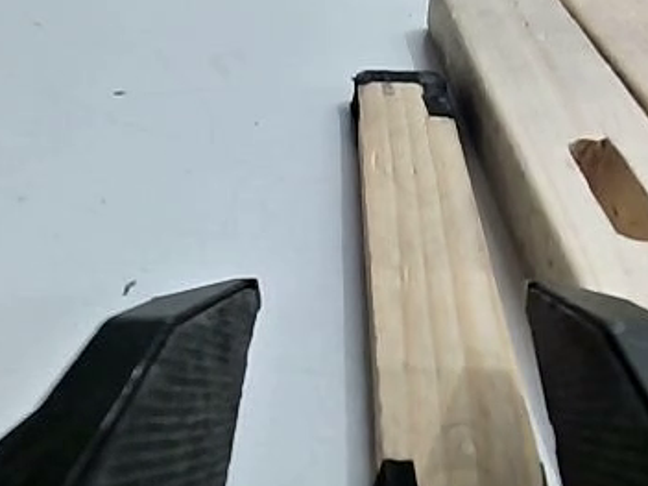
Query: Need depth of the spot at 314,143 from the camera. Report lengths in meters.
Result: It's roughly 0.149 meters from the lens.
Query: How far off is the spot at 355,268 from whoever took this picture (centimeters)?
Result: Depth: 12.0 centimeters.
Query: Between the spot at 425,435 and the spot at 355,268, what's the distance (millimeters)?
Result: Around 44 millimeters, point to point.
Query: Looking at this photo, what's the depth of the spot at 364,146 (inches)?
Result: Looks like 5.3 inches.
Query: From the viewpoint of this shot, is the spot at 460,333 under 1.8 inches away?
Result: nope
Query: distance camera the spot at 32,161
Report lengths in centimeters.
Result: Somewhere near 14.1 centimeters.
